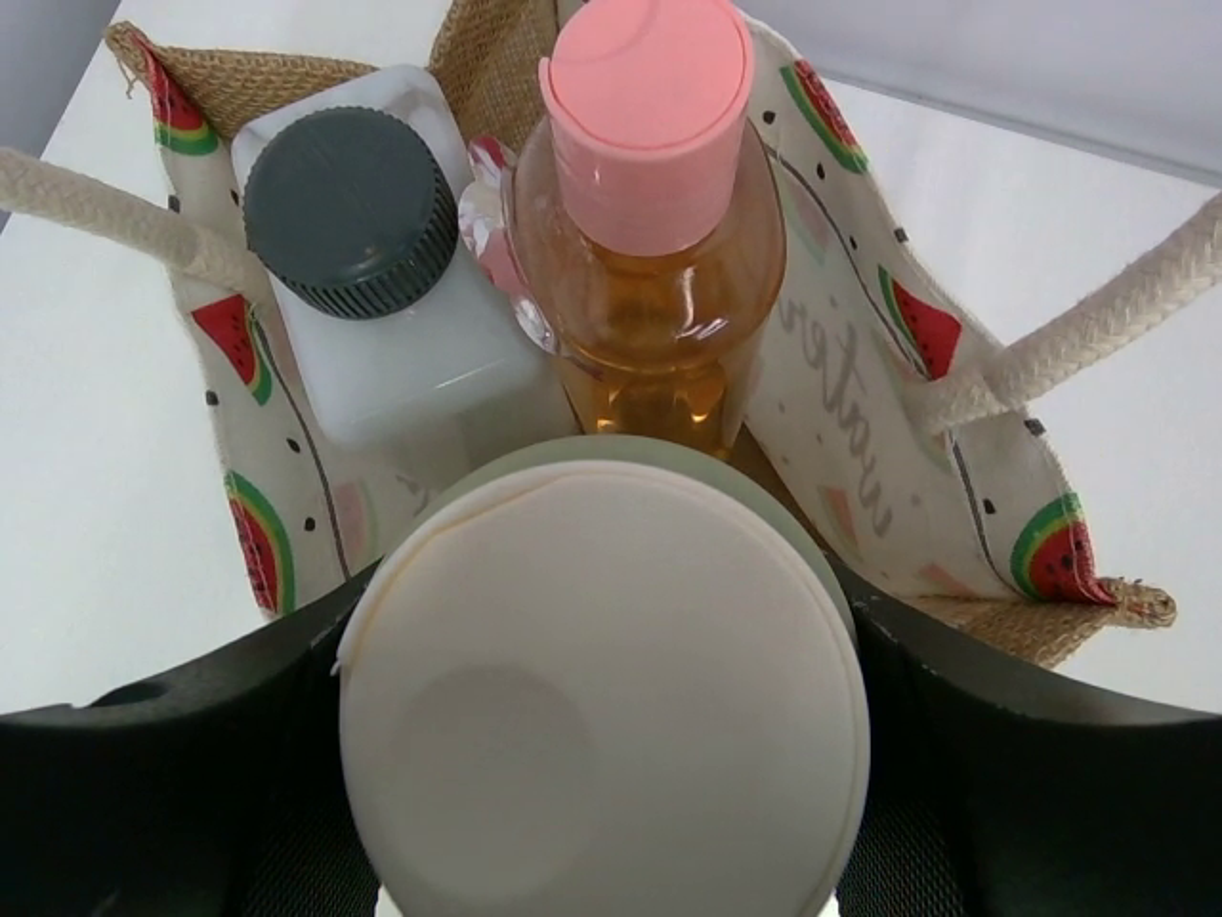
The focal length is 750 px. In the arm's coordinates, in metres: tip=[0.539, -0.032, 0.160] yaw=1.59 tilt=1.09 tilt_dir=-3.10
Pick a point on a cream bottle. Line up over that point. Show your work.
Cream bottle: pixel (602, 690)
Going straight down, the gripper lands at: (608, 553)
Offset right in the image ≈ 0.003 m
Offset up in the image ≈ -0.021 m
Image right, in the arm's axes = (cos(yaw), sin(yaw)) = (cos(1.59), sin(1.59)) = (-0.019, 1.000)
Image up, in the arm's axes = (-sin(yaw), cos(yaw)) = (-1.000, -0.019)
Move = offset right × image right + offset up × image up = 0.003 × (-0.019, 1.000) + (-0.021) × (-1.000, -0.019) = (0.021, 0.003) m
New position = tip + move = (0.539, -0.032) + (0.021, 0.003) = (0.560, -0.029) m
Distance to move = √(0.021² + 0.003²) = 0.021 m
Lined up already (within 0.02 m)? 0.021 ≥ 0.02, so no
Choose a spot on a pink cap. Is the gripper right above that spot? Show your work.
Pink cap: pixel (650, 230)
Going straight down, the gripper lands at: (608, 553)
Offset right in the image ≈ 0.009 m
Offset up in the image ≈ 0.042 m
Image right, in the arm's axes = (cos(yaw), sin(yaw)) = (cos(1.59), sin(1.59)) = (-0.019, 1.000)
Image up, in the arm's axes = (-sin(yaw), cos(yaw)) = (-1.000, -0.019)
Move = offset right × image right + offset up × image up = 0.009 × (-0.019, 1.000) + 0.042 × (-1.000, -0.019) = (-0.042, 0.008) m
New position = tip + move = (0.539, -0.032) + (-0.042, 0.008) = (0.497, -0.024) m
Distance to move = √((-0.042)² + 0.008²) = 0.043 m
Lined up (within 0.02 m)? 0.043 ≥ 0.02, so no
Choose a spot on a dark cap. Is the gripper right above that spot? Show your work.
Dark cap: pixel (373, 287)
Going straight down, the gripper lands at: (608, 553)
Offset right in the image ≈ -0.038 m
Offset up in the image ≈ 0.043 m
Image right, in the arm's axes = (cos(yaw), sin(yaw)) = (cos(1.59), sin(1.59)) = (-0.019, 1.000)
Image up, in the arm's axes = (-sin(yaw), cos(yaw)) = (-1.000, -0.019)
Move = offset right × image right + offset up × image up = -0.038 × (-0.019, 1.000) + 0.043 × (-1.000, -0.019) = (-0.042, -0.039) m
New position = tip + move = (0.539, -0.032) + (-0.042, -0.039) = (0.497, -0.071) m
Distance to move = √((-0.042)² + (-0.039)²) = 0.057 m
Lined up (within 0.02 m)? 0.057 ≥ 0.02, so no
